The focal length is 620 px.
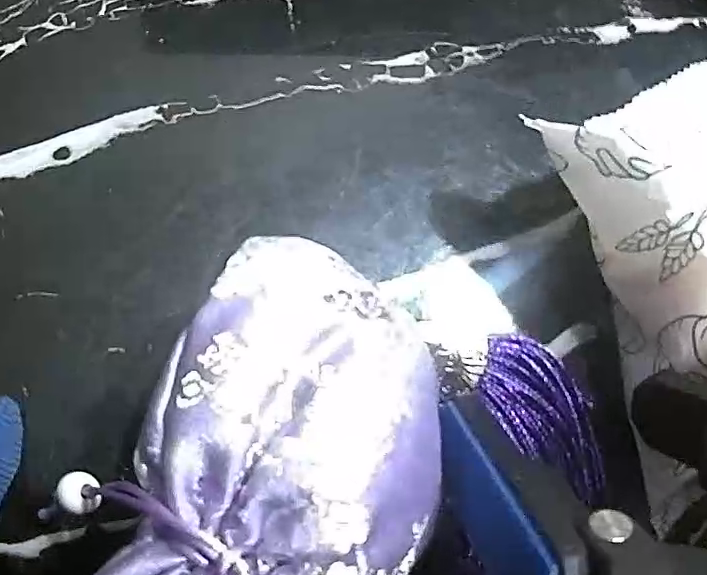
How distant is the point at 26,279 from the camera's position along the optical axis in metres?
0.137

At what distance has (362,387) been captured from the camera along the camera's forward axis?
11.0 cm

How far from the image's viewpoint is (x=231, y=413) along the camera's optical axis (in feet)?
0.335

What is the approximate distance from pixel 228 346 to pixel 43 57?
0.367 ft

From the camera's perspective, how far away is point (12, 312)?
13.4 centimetres

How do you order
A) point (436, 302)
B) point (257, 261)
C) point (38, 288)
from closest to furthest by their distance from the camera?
point (257, 261), point (38, 288), point (436, 302)

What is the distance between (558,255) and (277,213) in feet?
0.270

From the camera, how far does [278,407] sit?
104 mm

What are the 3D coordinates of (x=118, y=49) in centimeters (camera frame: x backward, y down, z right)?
(-16.0, -6.9, -6.7)

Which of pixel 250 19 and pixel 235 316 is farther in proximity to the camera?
pixel 250 19

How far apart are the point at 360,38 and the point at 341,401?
121 millimetres

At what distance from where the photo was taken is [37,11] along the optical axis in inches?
6.22

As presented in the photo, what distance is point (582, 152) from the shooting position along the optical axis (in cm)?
13.9

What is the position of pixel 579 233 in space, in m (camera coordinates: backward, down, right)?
(-0.179, -0.015, 0.069)

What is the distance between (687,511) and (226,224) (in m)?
0.139

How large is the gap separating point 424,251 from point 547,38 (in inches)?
3.92

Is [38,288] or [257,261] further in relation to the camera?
[38,288]

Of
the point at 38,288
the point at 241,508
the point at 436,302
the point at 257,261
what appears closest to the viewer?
the point at 241,508

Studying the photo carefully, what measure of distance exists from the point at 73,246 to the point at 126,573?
0.279ft

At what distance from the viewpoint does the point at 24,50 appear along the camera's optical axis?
153 millimetres

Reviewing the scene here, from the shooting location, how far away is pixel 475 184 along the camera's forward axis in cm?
17.5

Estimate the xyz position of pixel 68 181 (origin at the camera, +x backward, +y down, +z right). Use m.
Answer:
(-0.146, -0.027, -0.073)

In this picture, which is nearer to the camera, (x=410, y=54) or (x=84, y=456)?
(x=84, y=456)
